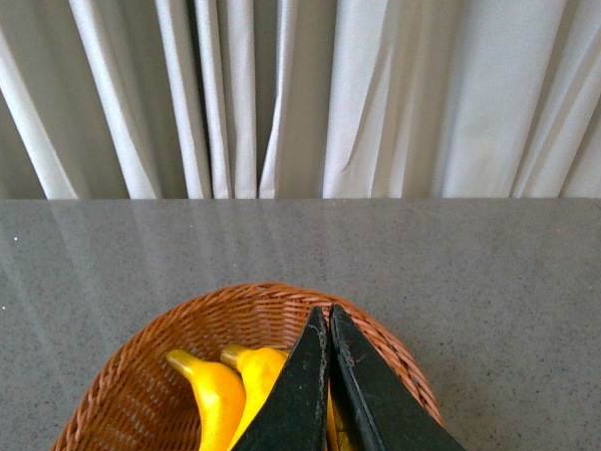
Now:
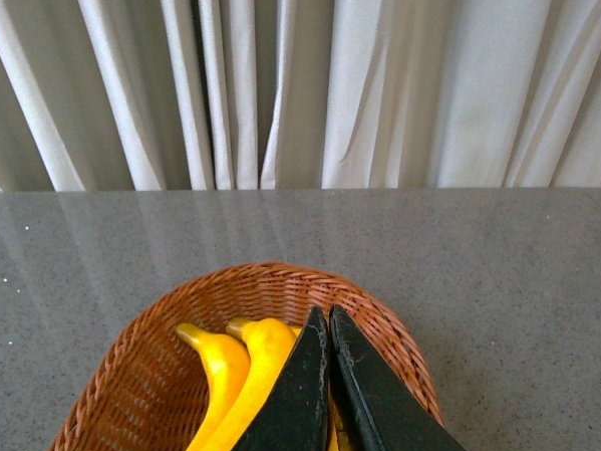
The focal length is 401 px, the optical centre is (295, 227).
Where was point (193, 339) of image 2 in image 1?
[185, 367]
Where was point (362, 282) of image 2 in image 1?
[365, 301]
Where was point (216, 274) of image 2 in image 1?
[210, 296]
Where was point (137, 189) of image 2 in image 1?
[132, 197]
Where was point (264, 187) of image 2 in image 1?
[263, 196]
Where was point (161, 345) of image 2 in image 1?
[150, 373]
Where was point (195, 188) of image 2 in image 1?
[191, 197]
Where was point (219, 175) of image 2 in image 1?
[216, 183]
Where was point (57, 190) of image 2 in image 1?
[49, 198]
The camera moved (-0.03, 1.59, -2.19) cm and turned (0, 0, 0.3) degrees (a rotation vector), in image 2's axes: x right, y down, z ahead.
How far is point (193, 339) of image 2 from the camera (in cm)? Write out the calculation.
Match in image 1: (185, 367)
Lens distortion: small
With the camera's turn undone = (185, 367) rotated by (0, 0, -0.3) degrees = (186, 368)
Parallax in y = 368 - 339 = 29 px
Pixels from centre = 368 - 227 = 141 px
Depth = (focal length · move down - pixels from centre · move ahead) / parallax = (401 · 1.59 - 141 · (-2.19)) / 29 = (637.59 - (-308.79)) / 29 = 946.38 / 29 = 32.6 cm
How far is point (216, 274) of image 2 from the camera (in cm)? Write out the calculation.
Match in image 1: (210, 296)
Lens distortion: small
With the camera's turn undone = (210, 296) rotated by (0, 0, -0.3) degrees = (210, 296)
Parallax in y = 296 - 274 = 22 px
Pixels from centre = 296 - 227 = 69 px
Depth = (focal length · move down - pixels from centre · move ahead) / parallax = (401 · 1.59 - 69 · (-2.19)) / 22 = (637.59 - (-151.11)) / 22 = 788.7 / 22 = 35.9 cm
